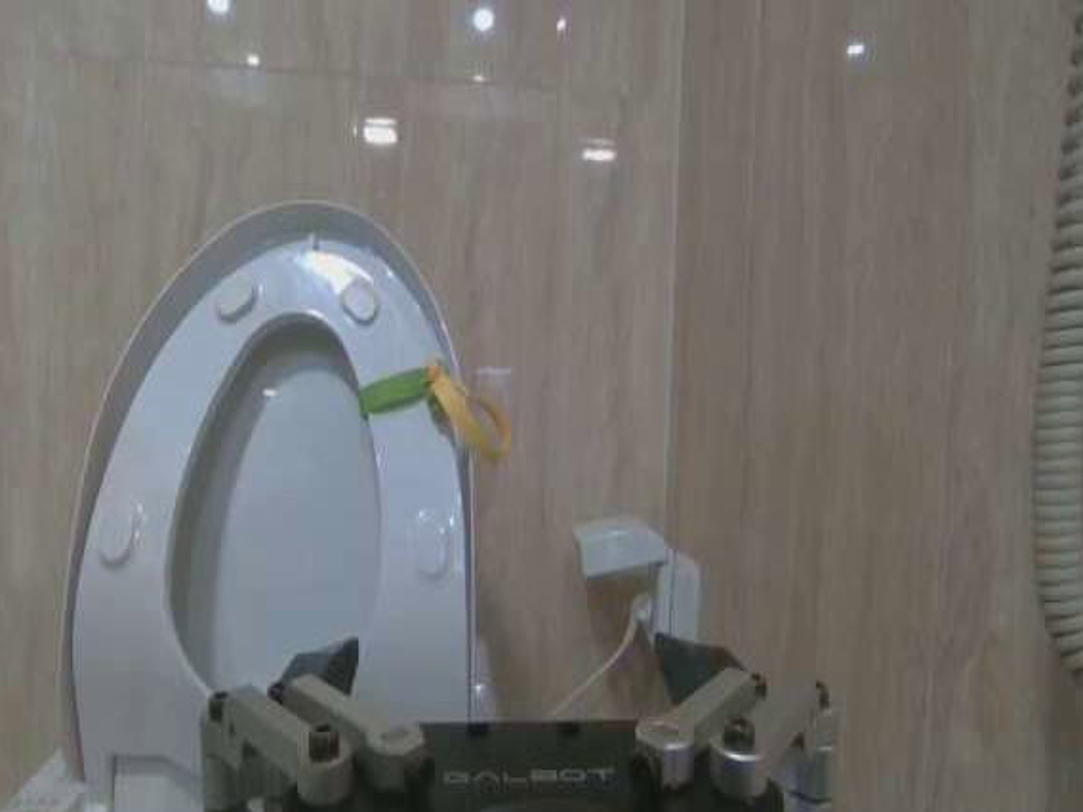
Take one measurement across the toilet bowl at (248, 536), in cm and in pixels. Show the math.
True span ≈ 38.1 cm
Opposite edges: (72, 542), (469, 530)
Span in the image = √((469 − 72)² + (542 − 530)²) = 397 px
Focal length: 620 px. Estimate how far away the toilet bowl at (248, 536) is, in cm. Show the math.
Distance from the camera = focal length × true span ÷ span in the image = 620 × 38.1 ÷ 397 = 59.5 cm
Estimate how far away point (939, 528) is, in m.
0.389
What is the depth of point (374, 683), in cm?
53.4
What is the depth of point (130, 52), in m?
0.880
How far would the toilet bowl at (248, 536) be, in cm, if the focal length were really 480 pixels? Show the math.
Distance from the camera = focal length × true span ÷ span in the image = 480 × 38.1 ÷ 397 = 46.1 cm
